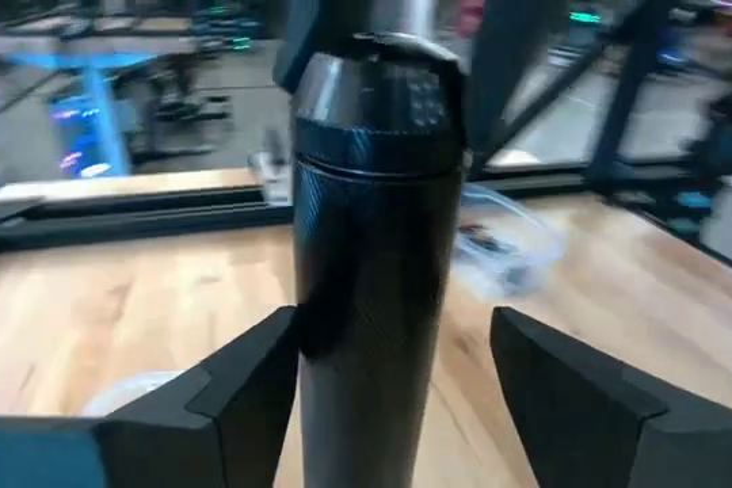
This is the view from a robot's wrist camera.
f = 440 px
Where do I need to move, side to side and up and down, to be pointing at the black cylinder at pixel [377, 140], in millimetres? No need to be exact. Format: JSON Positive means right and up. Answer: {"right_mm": -6, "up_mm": 46}
